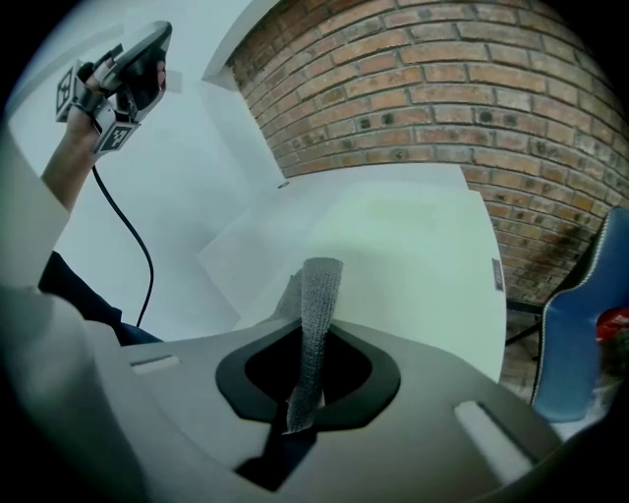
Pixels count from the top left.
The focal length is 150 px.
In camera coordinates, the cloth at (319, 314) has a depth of 3.6 in.
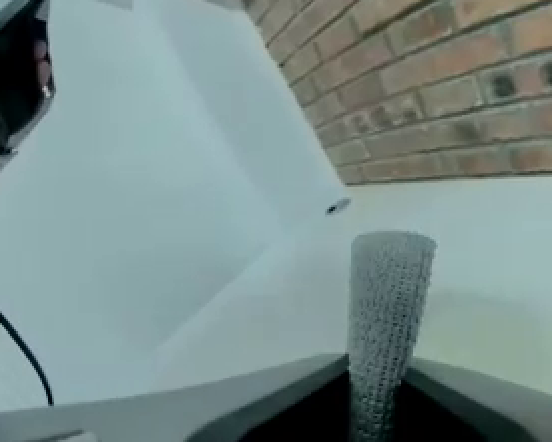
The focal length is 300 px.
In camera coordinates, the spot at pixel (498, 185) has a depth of 15.1 in.
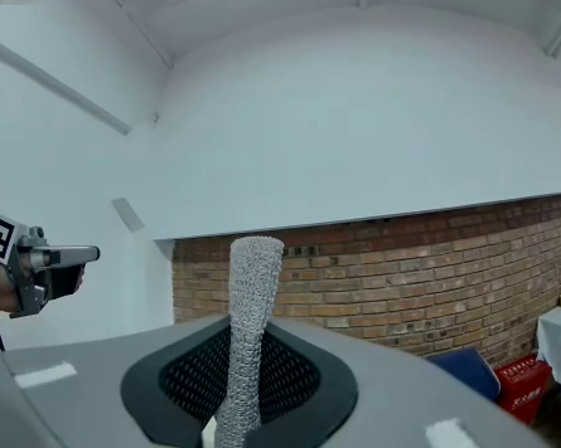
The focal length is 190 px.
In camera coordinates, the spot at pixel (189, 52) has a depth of 50.0 in.
